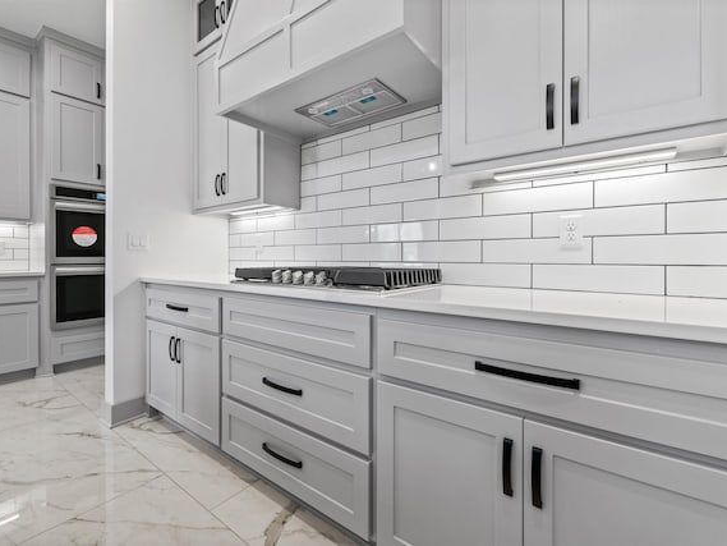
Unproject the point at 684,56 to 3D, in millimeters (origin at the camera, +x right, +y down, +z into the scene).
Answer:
(822, -554, 965)

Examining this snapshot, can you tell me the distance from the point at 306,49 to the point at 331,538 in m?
1.90

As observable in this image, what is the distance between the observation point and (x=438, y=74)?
4.98ft

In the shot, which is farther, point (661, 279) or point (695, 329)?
point (661, 279)

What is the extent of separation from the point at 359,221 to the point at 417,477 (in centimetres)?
130

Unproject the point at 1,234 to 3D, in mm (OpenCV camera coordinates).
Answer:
(-3335, -354, 3456)

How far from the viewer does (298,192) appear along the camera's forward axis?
7.65ft

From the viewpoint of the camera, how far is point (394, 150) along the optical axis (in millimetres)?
1898

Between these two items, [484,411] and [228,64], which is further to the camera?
[228,64]

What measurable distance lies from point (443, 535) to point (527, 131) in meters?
1.25

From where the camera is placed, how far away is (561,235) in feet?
4.73

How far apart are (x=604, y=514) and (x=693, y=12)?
124 centimetres

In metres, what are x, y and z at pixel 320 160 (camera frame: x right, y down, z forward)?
(-0.26, -0.67, 2.23)

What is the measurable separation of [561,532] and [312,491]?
864 mm

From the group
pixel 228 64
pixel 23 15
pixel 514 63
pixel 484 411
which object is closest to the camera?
pixel 484 411

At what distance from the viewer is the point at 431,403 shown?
1.09 meters

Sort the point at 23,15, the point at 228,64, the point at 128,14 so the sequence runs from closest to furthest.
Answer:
1. the point at 228,64
2. the point at 128,14
3. the point at 23,15

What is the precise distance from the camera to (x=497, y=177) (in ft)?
4.77

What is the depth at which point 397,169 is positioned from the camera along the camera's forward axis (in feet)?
6.20

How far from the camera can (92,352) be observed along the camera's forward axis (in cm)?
361

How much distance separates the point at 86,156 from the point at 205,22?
1.90 metres

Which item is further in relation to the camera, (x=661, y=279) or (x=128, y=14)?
(x=128, y=14)

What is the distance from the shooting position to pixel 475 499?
1.03m
